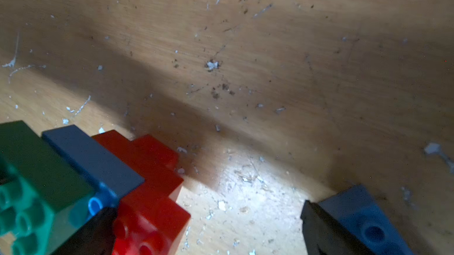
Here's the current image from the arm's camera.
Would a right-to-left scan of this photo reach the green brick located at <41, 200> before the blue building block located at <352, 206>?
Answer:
no
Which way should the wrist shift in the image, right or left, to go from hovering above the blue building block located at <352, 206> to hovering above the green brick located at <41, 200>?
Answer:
left
